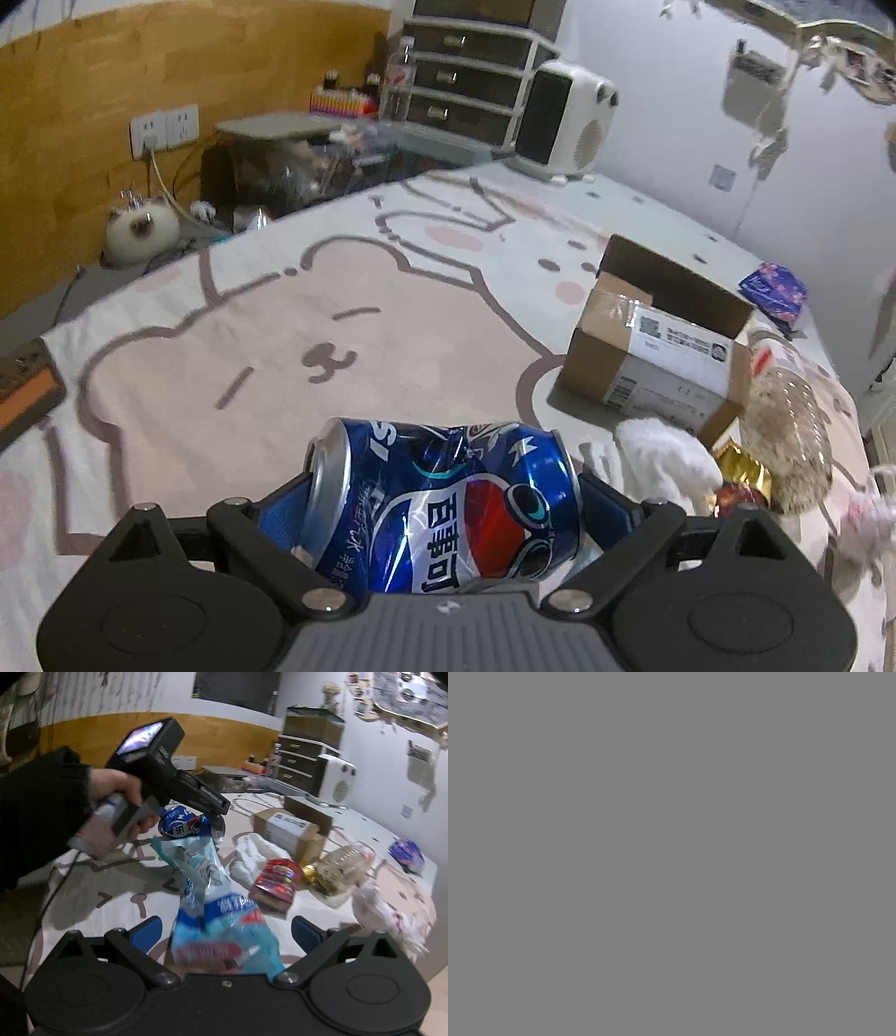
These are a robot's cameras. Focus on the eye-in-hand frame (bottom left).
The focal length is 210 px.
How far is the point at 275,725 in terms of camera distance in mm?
1235

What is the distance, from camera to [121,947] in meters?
0.07

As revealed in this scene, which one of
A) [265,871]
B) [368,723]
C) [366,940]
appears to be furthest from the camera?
[368,723]

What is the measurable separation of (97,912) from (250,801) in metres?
0.58

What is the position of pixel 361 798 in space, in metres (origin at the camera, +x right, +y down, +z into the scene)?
(0.707, -0.362, 0.905)

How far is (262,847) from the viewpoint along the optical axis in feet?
1.06

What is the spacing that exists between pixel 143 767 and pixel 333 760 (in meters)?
0.79

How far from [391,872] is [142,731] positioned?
1.914 feet

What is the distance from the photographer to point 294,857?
0.36 metres

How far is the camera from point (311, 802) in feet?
2.74

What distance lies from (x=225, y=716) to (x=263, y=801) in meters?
0.81

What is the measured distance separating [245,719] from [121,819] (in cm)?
132.3

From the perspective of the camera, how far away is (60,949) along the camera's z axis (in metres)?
0.06

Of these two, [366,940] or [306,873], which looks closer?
[366,940]

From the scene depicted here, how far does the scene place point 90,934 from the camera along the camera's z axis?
0.18m

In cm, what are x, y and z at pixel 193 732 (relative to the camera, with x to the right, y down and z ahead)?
(-21.0, -79.4, 104.0)

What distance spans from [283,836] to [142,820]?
0.803 feet

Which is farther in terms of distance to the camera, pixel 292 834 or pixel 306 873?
pixel 292 834

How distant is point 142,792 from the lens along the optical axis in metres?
0.22

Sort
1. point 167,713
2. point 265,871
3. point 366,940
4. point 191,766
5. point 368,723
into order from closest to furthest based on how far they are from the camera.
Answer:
point 366,940, point 265,871, point 368,723, point 167,713, point 191,766

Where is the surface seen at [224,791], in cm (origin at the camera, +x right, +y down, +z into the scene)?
(-2.9, -40.5, 107.4)

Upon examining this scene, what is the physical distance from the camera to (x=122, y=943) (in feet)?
0.25

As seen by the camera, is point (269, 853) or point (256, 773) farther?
point (256, 773)
